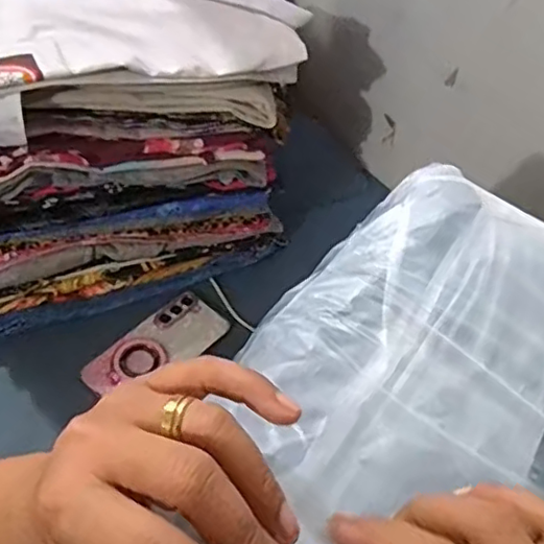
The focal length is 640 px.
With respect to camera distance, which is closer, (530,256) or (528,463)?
(528,463)

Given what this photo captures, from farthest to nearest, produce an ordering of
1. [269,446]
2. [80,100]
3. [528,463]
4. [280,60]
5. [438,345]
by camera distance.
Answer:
[280,60]
[80,100]
[438,345]
[528,463]
[269,446]

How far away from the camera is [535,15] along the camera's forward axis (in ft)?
2.00

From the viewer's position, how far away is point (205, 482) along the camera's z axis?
0.659 ft

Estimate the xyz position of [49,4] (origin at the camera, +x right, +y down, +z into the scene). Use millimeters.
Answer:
(-229, -274, 635)

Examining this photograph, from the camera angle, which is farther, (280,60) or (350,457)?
(280,60)

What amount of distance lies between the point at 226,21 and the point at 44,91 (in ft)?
0.74

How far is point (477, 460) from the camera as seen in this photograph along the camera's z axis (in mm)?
286

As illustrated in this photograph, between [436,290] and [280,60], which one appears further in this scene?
[280,60]

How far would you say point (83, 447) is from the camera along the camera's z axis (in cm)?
21.4

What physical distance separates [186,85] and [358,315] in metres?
0.37

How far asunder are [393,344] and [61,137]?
1.392 feet

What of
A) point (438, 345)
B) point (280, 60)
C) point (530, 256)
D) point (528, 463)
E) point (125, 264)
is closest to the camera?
point (528, 463)

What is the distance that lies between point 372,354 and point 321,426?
58 millimetres

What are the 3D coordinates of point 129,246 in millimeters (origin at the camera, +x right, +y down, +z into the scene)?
(-160, -28, 713)

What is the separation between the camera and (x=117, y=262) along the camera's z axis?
2.356ft

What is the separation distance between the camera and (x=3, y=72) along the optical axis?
53.7 centimetres

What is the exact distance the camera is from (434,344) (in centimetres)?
33.1

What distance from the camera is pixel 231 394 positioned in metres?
0.24

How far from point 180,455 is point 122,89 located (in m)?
0.47

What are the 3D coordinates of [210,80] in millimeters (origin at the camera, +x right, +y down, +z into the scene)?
(-61, -189, 621)

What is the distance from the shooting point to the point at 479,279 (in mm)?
358

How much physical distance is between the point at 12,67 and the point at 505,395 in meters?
0.47
